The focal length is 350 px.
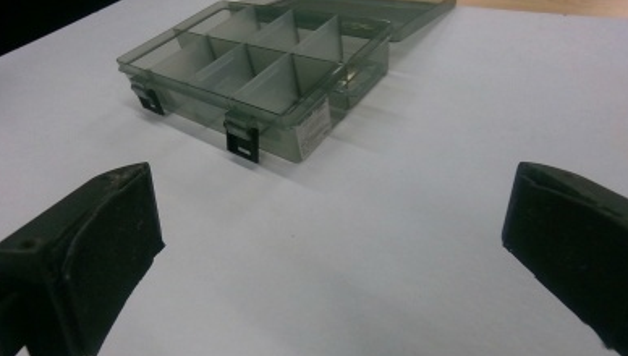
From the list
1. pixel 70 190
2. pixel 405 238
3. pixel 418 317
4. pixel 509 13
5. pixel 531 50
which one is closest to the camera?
pixel 418 317

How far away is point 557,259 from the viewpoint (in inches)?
3.00

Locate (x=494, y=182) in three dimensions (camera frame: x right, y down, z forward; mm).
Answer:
(100, 2, 197)

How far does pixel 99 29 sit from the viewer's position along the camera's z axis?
1.611 ft

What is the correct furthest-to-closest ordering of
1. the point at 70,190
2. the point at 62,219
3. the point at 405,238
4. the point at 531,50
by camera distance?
the point at 531,50
the point at 70,190
the point at 405,238
the point at 62,219

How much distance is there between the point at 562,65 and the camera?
26.3 cm

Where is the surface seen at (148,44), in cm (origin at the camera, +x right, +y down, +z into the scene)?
(-15.0, -12.0, 31.3)

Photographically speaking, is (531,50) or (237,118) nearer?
(237,118)

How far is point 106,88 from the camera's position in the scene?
35.4cm

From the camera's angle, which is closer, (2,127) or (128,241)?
(128,241)

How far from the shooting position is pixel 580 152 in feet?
0.667

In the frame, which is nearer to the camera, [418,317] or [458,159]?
[418,317]

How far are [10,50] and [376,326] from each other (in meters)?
0.686

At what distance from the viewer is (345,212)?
0.651ft

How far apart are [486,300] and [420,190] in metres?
0.067

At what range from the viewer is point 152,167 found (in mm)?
254

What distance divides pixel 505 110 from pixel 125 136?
29.0 cm

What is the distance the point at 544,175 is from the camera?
7.9cm

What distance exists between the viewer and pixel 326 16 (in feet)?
0.955

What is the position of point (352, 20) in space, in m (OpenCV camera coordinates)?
(0.030, -0.125, 0.279)

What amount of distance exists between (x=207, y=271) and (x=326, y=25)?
0.671 feet

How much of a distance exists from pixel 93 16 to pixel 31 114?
28.8 centimetres

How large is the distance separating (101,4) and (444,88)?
0.657 meters
